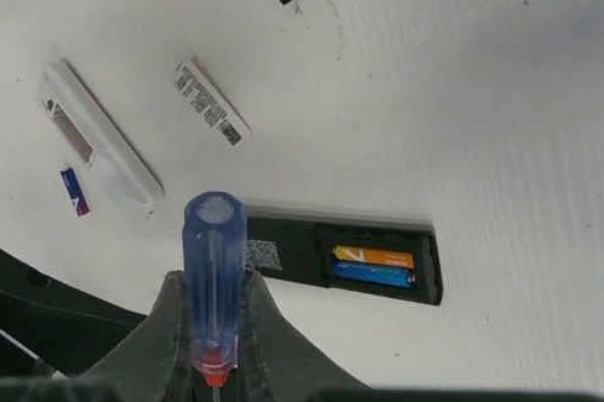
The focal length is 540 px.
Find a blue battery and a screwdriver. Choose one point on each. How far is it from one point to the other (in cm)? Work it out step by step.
Blue battery: pixel (396, 277), depth ~ 25.9 cm
Screwdriver: pixel (214, 213), depth ~ 12.5 cm
Gap in the image plane ~ 9.1 cm
Depth gap = 25.9 - 12.5 = 13.4 cm
Total distance = sqrt(gap in the image plane**2 + depth gap**2) = sqrt(9.1**2 + 13.4**2) = 16.2 cm
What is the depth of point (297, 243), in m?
0.29
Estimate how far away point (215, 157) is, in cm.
32.7
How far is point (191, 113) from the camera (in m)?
0.32
